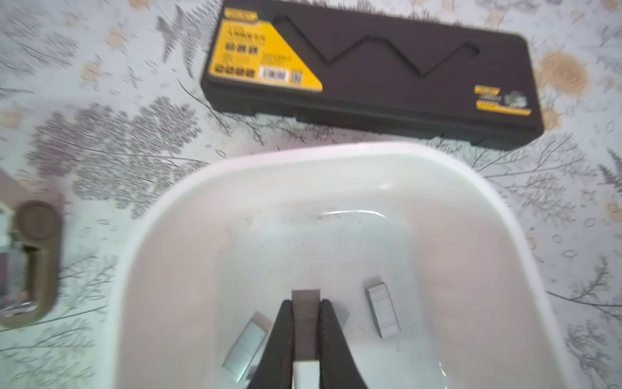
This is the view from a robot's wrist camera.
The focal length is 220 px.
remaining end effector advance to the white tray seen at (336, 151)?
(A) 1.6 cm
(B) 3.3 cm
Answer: B
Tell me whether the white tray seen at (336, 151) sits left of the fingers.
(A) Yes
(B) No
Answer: B
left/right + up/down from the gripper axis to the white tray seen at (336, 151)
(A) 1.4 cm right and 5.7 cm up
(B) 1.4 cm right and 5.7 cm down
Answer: A
